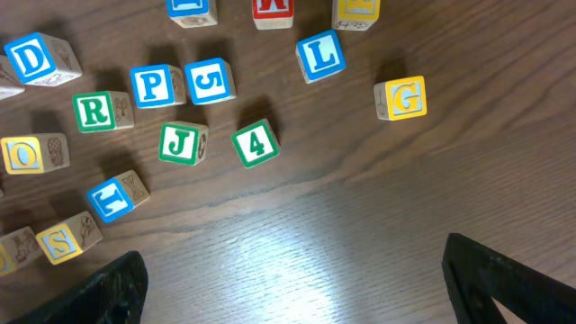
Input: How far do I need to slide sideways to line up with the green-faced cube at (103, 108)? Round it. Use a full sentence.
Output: I need to move sideways to line up with the green-faced cube at (103, 108), and the move is 14 cm to the left.
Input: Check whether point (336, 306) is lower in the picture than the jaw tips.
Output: Yes.
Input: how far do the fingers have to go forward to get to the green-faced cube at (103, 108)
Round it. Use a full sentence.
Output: The remaining forward travel before the fingers are even with the green-faced cube at (103, 108) is 15 cm.
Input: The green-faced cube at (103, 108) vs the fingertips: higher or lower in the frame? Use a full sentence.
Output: The green-faced cube at (103, 108) is higher in the frame.
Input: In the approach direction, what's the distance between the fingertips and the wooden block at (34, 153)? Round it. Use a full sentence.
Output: Only counting the approach direction, the wooden block at (34, 153) is forward of the fingertip plane by 14 cm.
